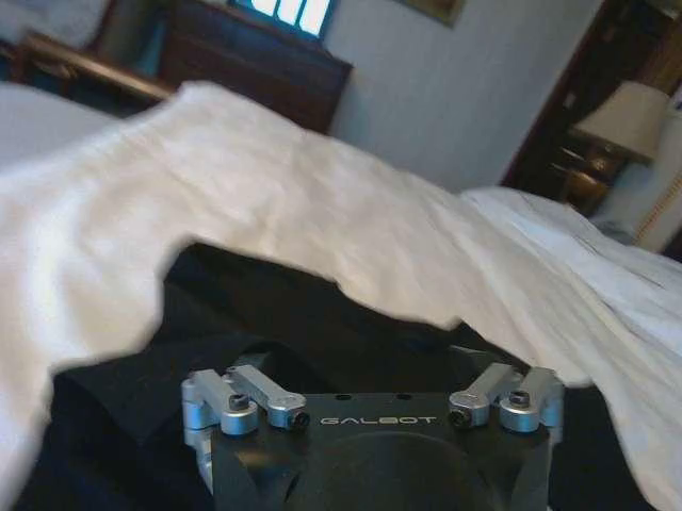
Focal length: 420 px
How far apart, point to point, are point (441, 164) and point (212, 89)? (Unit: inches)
Around 98.1 in.
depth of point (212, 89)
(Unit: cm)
Roughly 130.1 cm.
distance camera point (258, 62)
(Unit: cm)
The camera is 258.9 cm from point (258, 62).
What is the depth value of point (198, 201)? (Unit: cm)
Looks like 53.5 cm.
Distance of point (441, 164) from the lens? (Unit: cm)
Roughly 346.2 cm.
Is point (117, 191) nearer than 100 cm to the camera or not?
Yes.
